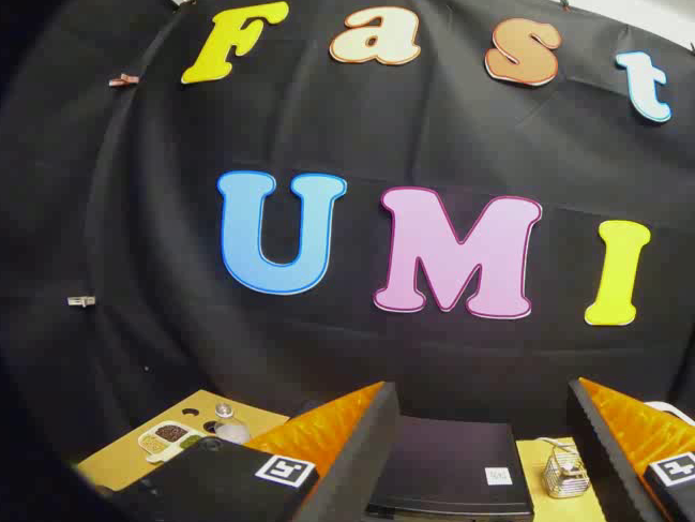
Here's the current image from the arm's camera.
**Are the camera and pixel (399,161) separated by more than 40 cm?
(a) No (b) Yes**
b

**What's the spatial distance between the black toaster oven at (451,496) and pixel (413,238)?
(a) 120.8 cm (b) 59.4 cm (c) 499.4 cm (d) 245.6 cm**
b

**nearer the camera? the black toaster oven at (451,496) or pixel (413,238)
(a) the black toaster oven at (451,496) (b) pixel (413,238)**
a

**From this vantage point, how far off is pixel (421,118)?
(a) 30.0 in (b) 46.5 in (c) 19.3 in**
a

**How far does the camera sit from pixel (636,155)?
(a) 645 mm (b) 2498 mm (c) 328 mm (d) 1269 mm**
a

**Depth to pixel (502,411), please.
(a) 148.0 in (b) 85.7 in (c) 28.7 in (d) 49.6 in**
c

